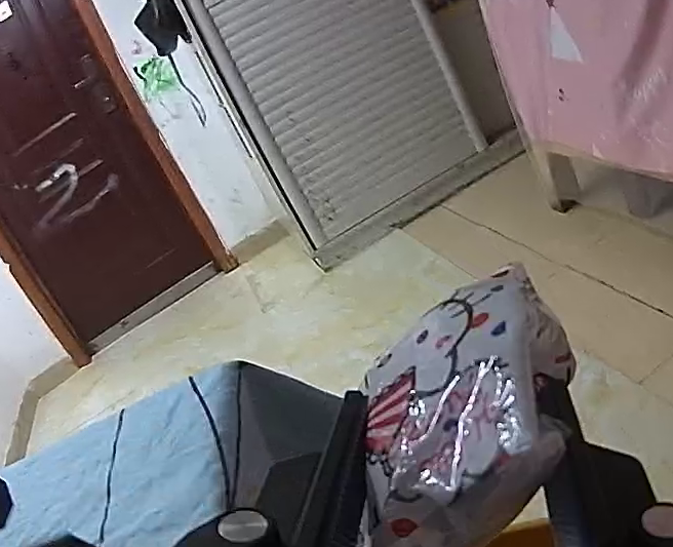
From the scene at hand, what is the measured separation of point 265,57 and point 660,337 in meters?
1.525

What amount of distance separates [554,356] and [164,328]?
8.745ft

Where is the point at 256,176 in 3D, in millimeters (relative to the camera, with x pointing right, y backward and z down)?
(-329, -2545, -391)

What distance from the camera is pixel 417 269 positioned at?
6.662 ft

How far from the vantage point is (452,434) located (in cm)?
9.4

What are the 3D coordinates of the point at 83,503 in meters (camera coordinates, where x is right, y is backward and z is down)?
(-0.155, -0.337, 0.134)

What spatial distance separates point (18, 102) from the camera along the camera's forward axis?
2.423m

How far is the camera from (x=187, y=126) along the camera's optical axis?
2.626m

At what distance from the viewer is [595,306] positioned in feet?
4.733

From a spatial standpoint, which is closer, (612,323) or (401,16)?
(612,323)

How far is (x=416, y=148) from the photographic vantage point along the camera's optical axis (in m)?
2.309

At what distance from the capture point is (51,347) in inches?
107.89

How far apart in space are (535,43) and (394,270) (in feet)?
2.876

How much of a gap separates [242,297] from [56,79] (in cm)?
124.2

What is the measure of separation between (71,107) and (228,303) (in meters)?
1.091

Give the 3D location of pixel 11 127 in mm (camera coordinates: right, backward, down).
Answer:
(-1442, -2445, -604)

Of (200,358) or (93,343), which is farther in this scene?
(93,343)

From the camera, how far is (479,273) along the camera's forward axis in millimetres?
1822

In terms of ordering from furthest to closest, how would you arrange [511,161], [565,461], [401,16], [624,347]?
[511,161] > [401,16] > [624,347] > [565,461]

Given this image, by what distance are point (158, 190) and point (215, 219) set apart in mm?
293

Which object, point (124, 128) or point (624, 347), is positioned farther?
point (124, 128)

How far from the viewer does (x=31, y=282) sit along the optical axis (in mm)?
2610

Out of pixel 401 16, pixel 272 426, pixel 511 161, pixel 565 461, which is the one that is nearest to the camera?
pixel 565 461
